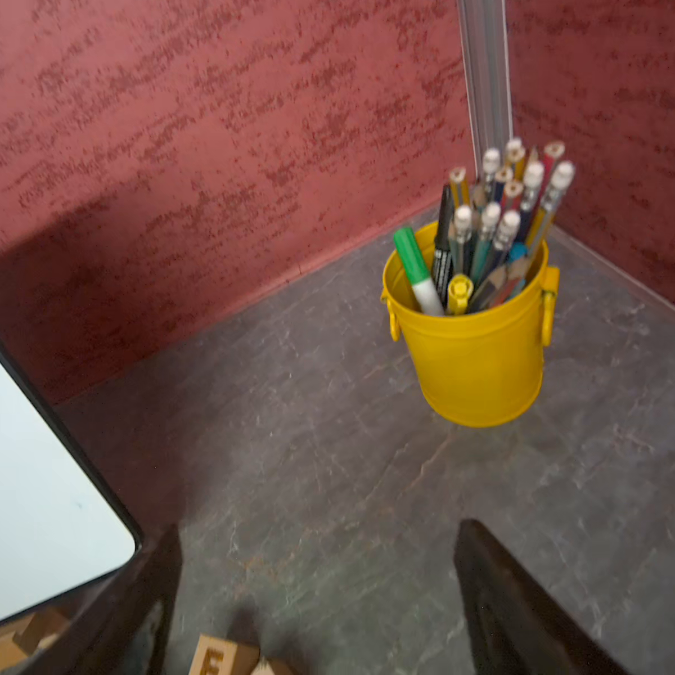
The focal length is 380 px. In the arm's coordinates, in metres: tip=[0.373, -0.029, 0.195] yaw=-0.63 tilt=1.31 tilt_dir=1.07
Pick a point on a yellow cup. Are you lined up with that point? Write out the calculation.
Yellow cup: at (474, 350)
Spot straight below the gripper: (458, 665)
Error right in the image ≈ 0.059 m
Error up in the image ≈ 0.123 m
Image right, in the arm's axes = (cos(yaw), sin(yaw)) = (cos(-0.63), sin(-0.63)) = (0.808, -0.589)
Image up, in the arm's axes = (-sin(yaw), cos(yaw)) = (0.589, 0.808)
Move = error right × image right + error up × image up = 0.059 × (0.808, -0.589) + 0.123 × (0.589, 0.808) = (0.120, 0.065) m
Goal = tip + move = (0.373, -0.029) + (0.120, 0.065) = (0.493, 0.036) m
Distance to move = √(0.120² + 0.065²) = 0.136 m
Lined up (within 0.02 m)? 0.136 ≥ 0.02, so no
